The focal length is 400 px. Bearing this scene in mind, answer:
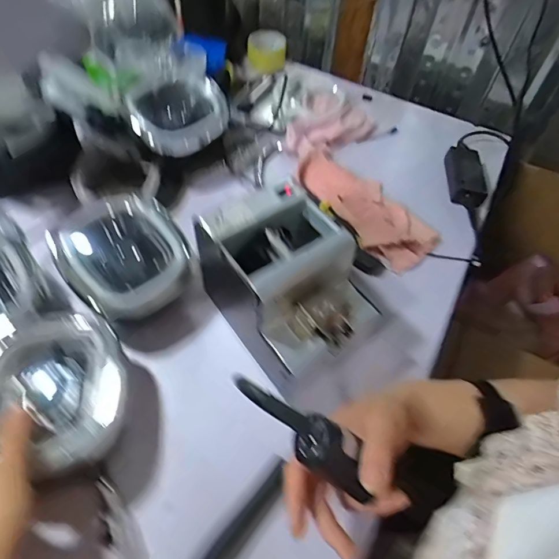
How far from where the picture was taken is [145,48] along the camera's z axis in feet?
2.32

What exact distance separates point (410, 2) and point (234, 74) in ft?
1.19

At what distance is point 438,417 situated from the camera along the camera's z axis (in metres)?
0.38

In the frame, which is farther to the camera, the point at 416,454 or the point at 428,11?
the point at 428,11

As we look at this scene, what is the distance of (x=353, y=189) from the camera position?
24.41 inches

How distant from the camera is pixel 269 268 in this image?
17.42 inches

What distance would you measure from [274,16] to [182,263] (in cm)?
69.8

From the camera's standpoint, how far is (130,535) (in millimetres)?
374

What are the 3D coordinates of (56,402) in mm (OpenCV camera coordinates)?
(-220, 121, 396)

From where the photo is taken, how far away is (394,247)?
22.45 inches

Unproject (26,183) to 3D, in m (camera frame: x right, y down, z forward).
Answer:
(-0.377, -0.142, 0.598)

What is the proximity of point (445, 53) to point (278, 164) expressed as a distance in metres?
0.47

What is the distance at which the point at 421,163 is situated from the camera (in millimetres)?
848

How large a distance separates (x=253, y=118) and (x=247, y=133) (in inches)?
1.28

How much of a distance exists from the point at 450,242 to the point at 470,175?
113 millimetres

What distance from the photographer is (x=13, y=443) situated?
325mm

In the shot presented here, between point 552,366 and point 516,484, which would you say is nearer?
point 516,484

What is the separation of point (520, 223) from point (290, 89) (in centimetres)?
68.3

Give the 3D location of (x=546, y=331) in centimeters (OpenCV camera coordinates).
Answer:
(56.5, 10.9, 85.0)

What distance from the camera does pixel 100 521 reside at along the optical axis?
0.38m

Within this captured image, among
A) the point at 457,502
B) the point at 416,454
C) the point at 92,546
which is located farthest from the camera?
the point at 416,454

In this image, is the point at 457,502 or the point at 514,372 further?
the point at 514,372

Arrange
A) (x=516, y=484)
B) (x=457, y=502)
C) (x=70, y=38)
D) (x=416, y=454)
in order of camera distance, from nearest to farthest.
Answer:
(x=516, y=484) → (x=457, y=502) → (x=416, y=454) → (x=70, y=38)
